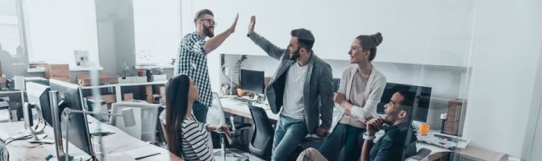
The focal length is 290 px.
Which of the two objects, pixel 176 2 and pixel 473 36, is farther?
pixel 176 2

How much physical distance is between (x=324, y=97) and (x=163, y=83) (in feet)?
4.22

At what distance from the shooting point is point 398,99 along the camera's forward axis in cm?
144

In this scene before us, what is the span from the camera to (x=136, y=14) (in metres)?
2.34

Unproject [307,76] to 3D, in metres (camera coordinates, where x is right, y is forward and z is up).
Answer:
(0.22, 1.73, 0.02)

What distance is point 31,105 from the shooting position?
173cm

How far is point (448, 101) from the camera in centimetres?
137

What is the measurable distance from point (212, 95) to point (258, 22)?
71 cm

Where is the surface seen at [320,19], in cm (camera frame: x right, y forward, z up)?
(28, 164, 35)

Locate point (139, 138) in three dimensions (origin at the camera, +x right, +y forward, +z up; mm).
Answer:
(-1024, 2242, -448)

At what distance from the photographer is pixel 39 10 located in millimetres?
2387

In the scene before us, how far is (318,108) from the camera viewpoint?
66.9 inches

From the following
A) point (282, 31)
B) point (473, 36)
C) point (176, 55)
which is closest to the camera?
point (473, 36)

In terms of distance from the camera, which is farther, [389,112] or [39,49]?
[39,49]

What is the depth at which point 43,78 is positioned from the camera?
2326 millimetres

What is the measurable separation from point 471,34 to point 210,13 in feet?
5.13

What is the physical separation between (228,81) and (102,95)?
1.10 meters

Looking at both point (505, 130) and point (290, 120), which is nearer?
point (505, 130)

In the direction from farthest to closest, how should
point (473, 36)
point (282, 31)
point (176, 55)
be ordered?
1. point (176, 55)
2. point (282, 31)
3. point (473, 36)

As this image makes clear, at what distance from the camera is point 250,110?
223 centimetres

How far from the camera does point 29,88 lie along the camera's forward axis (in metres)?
1.65

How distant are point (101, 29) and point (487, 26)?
8.45 ft

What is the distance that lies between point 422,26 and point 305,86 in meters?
0.70
